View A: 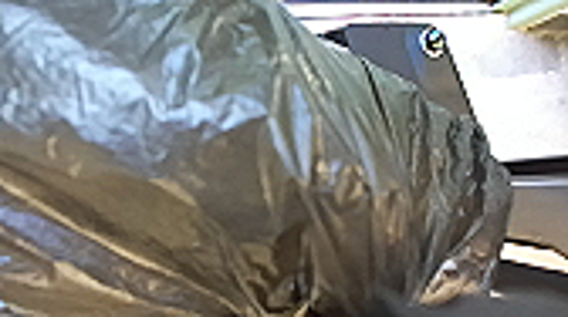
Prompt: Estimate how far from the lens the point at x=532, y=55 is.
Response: around 1179 mm

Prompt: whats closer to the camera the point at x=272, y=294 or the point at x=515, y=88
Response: the point at x=272, y=294

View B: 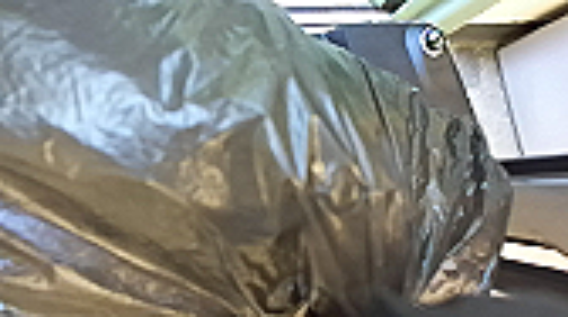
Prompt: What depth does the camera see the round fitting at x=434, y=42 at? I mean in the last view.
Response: around 588 mm

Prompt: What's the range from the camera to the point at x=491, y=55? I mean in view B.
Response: around 1102 mm

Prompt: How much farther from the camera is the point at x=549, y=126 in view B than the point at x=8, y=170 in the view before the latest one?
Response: 861 mm

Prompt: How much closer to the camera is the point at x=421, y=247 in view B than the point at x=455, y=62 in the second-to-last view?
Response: 467 mm

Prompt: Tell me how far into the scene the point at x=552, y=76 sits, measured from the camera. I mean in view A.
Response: around 1164 mm

